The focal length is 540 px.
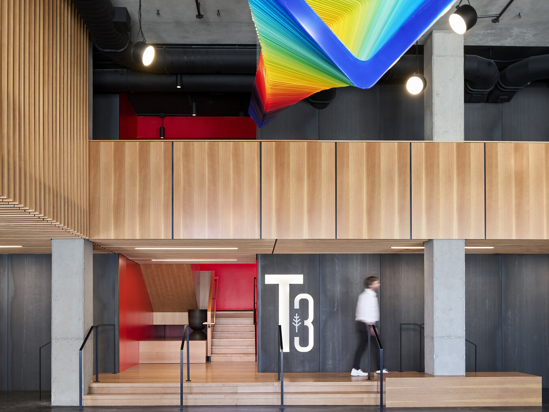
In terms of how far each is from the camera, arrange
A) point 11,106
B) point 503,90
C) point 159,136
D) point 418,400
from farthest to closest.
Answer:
point 159,136
point 503,90
point 418,400
point 11,106

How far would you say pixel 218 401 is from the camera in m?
8.09

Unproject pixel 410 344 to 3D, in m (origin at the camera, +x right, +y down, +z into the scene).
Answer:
(2.59, 2.64, 10.25)

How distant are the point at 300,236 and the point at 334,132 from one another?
301cm

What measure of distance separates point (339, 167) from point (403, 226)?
133 cm

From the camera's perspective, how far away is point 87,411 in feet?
24.8

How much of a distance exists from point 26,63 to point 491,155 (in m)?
6.53

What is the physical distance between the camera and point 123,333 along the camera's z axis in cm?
1030

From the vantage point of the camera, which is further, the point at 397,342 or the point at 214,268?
the point at 214,268

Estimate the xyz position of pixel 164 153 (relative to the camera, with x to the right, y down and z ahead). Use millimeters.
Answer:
(-1663, -796, 8125)

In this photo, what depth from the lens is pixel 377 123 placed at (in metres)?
10.4

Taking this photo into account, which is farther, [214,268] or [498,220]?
[214,268]

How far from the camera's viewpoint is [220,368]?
10.4m

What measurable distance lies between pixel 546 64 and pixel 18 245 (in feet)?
30.3

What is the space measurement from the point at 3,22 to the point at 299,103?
617cm

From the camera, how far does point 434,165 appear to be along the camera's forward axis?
8281 mm

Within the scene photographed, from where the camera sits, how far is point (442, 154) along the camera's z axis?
8.30 metres

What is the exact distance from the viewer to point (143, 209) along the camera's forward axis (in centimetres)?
805

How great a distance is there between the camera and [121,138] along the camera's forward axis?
1072 centimetres

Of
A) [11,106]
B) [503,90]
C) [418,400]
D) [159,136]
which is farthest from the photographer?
[159,136]

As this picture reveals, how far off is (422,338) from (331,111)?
15.3 feet

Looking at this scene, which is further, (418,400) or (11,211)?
(418,400)

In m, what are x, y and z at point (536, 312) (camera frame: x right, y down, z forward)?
(5.12, 2.09, 10.50)
